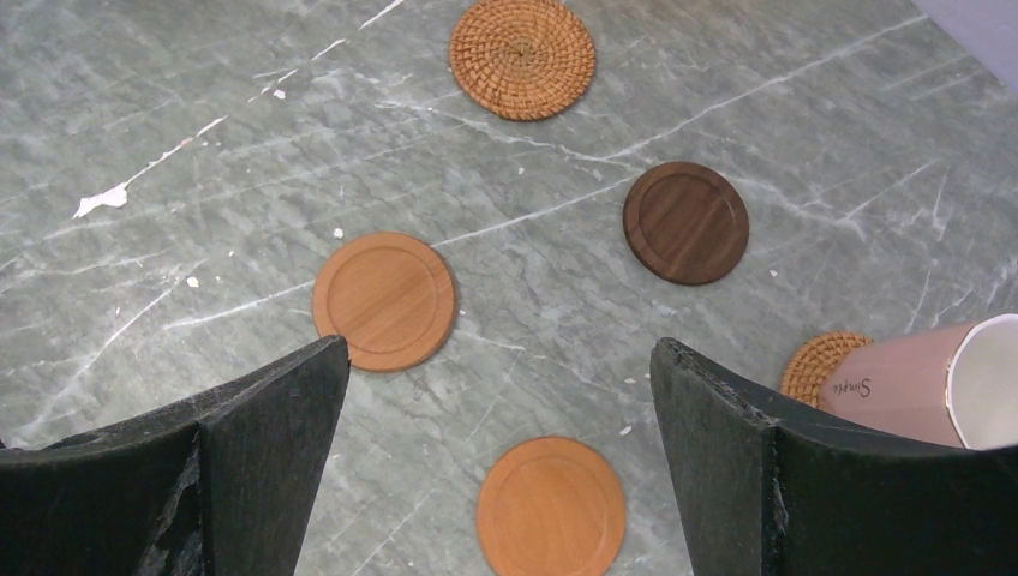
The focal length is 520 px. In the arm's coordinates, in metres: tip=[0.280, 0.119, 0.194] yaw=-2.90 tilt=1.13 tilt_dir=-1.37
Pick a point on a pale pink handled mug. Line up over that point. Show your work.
Pale pink handled mug: pixel (923, 387)
Spot straight below the gripper: (486, 389)
Gap right in the image ≈ 0.204 m
Gap up in the image ≈ -0.004 m
Image right, in the arm's axes = (cos(yaw), sin(yaw)) = (cos(-2.90), sin(-2.90)) = (-0.971, -0.239)
Image up, in the arm's axes = (-sin(yaw), cos(yaw)) = (0.239, -0.971)
Move = gap right * image right + gap up * image up = 0.204 * (-0.971, -0.239) + (-0.004) * (0.239, -0.971) = (-0.199, -0.045) m
Goal = tip + move = (0.280, 0.119) + (-0.199, -0.045) = (0.081, 0.074) m
Length of the move = sqrt((-0.199)^2 + (-0.045)^2) = 0.204 m
Lined up to begin with (within 0.02 m)? 0.204 >= 0.02, so no
